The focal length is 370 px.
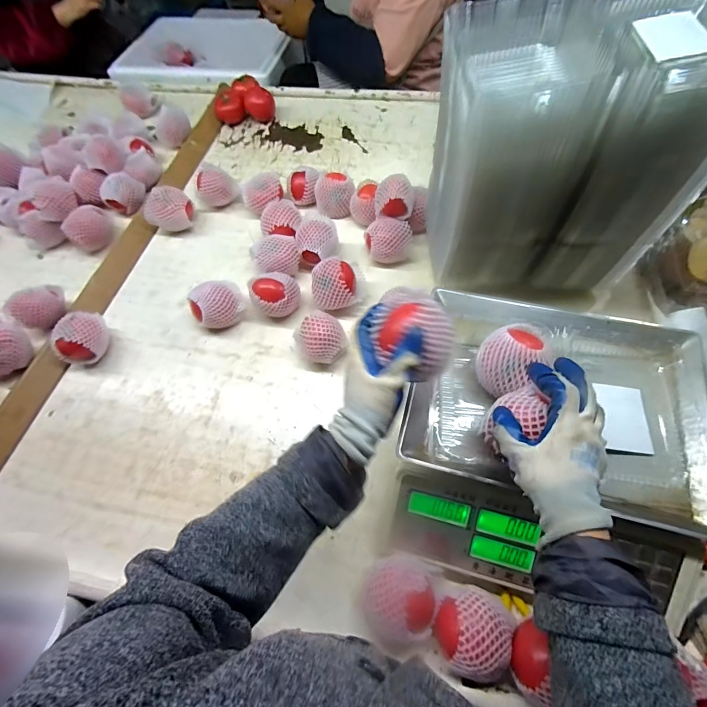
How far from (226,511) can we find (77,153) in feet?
3.04

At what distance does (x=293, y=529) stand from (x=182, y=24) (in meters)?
1.57

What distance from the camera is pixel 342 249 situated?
2.480 ft

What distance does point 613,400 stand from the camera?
0.46 m

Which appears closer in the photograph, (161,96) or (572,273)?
(572,273)

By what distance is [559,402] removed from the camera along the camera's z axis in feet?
1.15

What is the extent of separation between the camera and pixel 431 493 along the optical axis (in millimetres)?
467

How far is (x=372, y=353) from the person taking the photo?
1.247 feet

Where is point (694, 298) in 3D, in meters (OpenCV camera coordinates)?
(0.564, -0.090, 0.618)

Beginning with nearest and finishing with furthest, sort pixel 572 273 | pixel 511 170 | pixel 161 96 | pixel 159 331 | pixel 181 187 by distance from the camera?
pixel 511 170 < pixel 572 273 < pixel 159 331 < pixel 181 187 < pixel 161 96

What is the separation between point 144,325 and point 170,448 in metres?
0.26

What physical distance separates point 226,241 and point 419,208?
406 millimetres

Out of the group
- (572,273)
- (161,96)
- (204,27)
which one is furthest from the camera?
(204,27)

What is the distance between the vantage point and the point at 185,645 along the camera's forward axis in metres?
0.25

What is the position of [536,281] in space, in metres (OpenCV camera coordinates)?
(0.314, -0.123, 0.639)

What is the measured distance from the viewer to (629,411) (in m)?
0.45

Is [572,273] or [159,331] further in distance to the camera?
[159,331]

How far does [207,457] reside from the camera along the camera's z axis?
0.59 m

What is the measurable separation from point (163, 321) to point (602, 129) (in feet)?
2.39

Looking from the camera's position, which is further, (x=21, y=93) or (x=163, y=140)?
(x=21, y=93)

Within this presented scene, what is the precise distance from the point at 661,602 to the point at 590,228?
468mm

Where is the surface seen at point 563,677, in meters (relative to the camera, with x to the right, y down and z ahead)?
(0.161, 0.248, 0.287)

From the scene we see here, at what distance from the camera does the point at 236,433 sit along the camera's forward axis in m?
0.61
